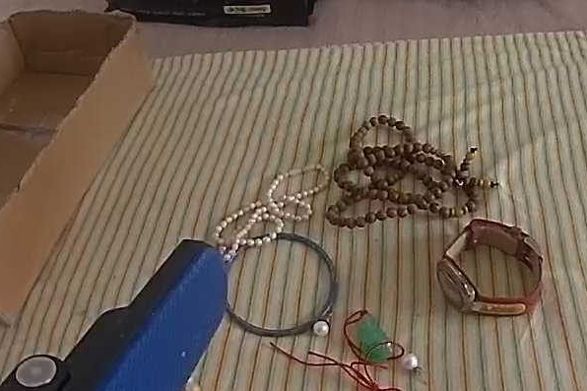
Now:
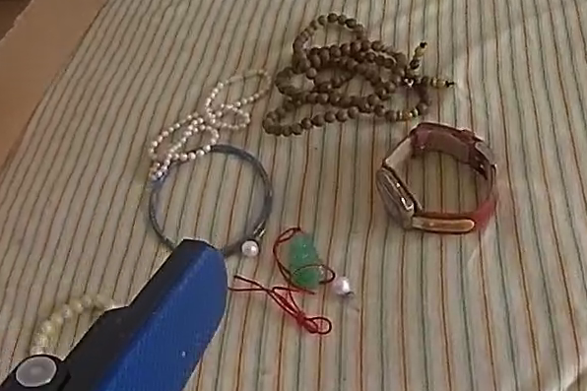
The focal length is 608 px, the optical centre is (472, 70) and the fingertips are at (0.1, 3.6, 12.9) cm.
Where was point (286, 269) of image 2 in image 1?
[356, 347]
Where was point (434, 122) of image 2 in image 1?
[484, 219]
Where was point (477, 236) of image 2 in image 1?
[527, 319]
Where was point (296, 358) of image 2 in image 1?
out of view
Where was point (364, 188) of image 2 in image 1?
[424, 277]
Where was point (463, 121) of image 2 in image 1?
[508, 218]
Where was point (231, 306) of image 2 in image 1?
[307, 379]
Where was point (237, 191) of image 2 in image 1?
[304, 276]
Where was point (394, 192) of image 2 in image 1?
[455, 280]
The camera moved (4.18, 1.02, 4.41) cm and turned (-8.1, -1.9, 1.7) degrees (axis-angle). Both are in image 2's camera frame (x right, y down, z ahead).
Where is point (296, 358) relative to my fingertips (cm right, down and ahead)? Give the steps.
In image 1: out of view, so can't triangulate
Depth: about 24.0 cm
Right of the camera: about -7.8 cm
Down from the camera: about 12.8 cm
From the fingertips = (right, down, depth) - fingertips = (-7.8, 12.8, 24.0) - (0.1, 3.6, 12.9) = (-7.9, 9.2, 11.1) cm
Is that point where the fingertips would close? no
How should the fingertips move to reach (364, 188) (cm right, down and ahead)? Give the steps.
In image 1: (424, 277)
Lens distortion: small
With the camera's turn undone = (424, 277) rotated by (8.1, 1.9, -1.7) degrees = (450, 186)
Disparity in x = 450 - 364 = 86 px
Pixels from centre = 450 - 472 = -22 px
Depth = (focal length * move right - pixels from centre * move ahead) / disparity = (608 * 4.18 - (-22) * 4.41) / 86 = (2541.44 - (-97.02)) / 86 = 2638.46 / 86 = 30.7 cm
Right of the camera = (x - centre x) * depth / focal length = (364 - 472) * 30.7 / 608 = -5.5 cm
Down from the camera = (y - centre y) * depth / focal length = (188 - 70) * 30.7 / 608 = 6.0 cm
From the fingertips = (right, down, depth) - fingertips = (-5.5, 6.0, 30.7) - (0.1, 3.6, 12.9) = (-5.6, 2.4, 17.8) cm
Is that point where the fingertips would close? no
